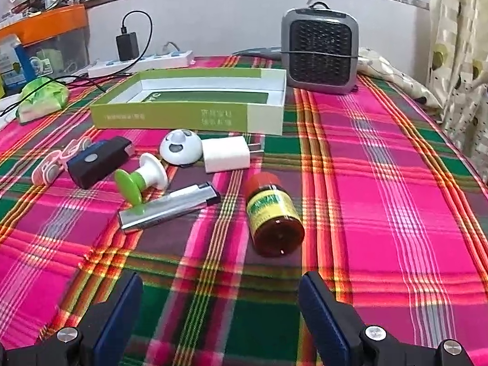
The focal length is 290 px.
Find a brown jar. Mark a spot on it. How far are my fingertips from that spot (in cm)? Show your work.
Where the fingertips would meet: pixel (220, 282), depth ≈ 12.9 cm
Brown jar: pixel (275, 226), depth ≈ 16.0 cm
Forward = object depth - fingertip depth = 16.0 - 12.9 = 3.1 cm
Right of the fingertips ≈ 3.1 cm
Down from the fingertips ≈ -2.4 cm
Straight-line distance = √(forward² + right² + down²) = √(3.1² + 3.1² + (-2.4)²) = 5.0 cm
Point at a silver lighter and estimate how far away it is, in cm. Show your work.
Position in the image: (177, 203)
Edge pixels: (120, 223), (215, 190)
Apparent size = √((215 - 120)² + (223 - 190)²) = 101 px
True size ≈ 7.5 cm
Depth = focal length × true size / apparent size = 290 × 7.5 / 101 = 21.5 cm
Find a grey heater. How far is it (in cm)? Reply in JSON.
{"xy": [319, 39], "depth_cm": 34.2}
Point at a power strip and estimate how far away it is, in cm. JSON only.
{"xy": [172, 60], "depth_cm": 55.3}
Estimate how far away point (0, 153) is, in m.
0.34
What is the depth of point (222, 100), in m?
0.38
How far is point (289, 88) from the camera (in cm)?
40.8
